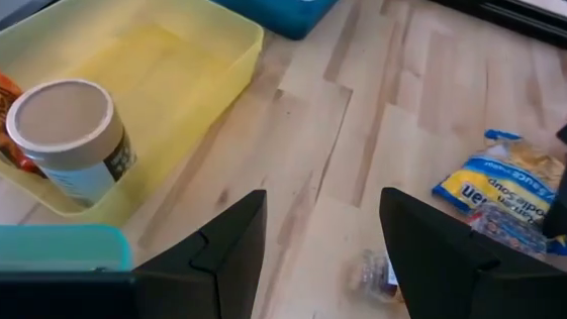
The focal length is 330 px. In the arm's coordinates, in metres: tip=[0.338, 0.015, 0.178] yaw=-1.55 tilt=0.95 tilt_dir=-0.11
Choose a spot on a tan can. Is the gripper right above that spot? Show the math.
Tan can: at (66, 130)
Spot straight below the gripper: (267, 297)
Gap right in the image ≈ -0.137 m
Gap up in the image ≈ 0.073 m
Image right, in the arm's axes = (cos(yaw), sin(yaw)) = (cos(-1.55), sin(-1.55)) = (0.021, -1.000)
Image up, in the arm's axes = (-sin(yaw), cos(yaw)) = (1.000, 0.021)
Move = gap right * image right + gap up * image up = -0.137 * (0.021, -1.000) + 0.073 * (1.000, 0.021) = (0.070, 0.139) m
Target = tip + move = (0.338, 0.015) + (0.070, 0.139) = (0.408, 0.154) m
Distance to move = sqrt(0.070^2 + 0.139^2) = 0.156 m
Lined up (within 0.02 m)? 0.156 >= 0.02, so no
